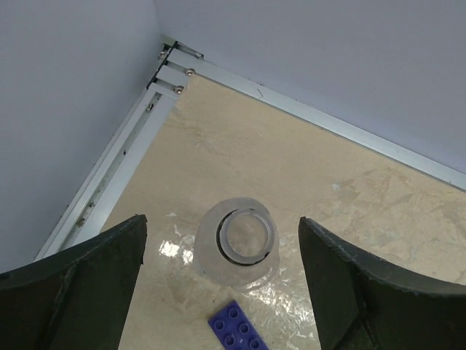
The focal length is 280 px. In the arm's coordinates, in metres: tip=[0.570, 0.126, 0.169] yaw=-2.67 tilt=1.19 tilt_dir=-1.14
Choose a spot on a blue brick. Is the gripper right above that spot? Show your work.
Blue brick: at (230, 324)
Where the gripper would land: (215, 251)
Error right in the image ≈ 0.015 m
Error up in the image ≈ -0.065 m
Image right, in the arm's axes = (cos(yaw), sin(yaw)) = (cos(-2.67), sin(-2.67)) = (-0.891, -0.454)
Image up, in the arm's axes = (-sin(yaw), cos(yaw)) = (0.454, -0.891)
Move = error right * image right + error up * image up = 0.015 * (-0.891, -0.454) + (-0.065) * (0.454, -0.891) = (-0.043, 0.051) m
New position = tip + move = (0.570, 0.126) + (-0.043, 0.051) = (0.527, 0.177) m
Distance to move = sqrt((-0.043)^2 + 0.051^2) = 0.067 m
Lined up (within 0.02 m)? 0.067 >= 0.02, so no
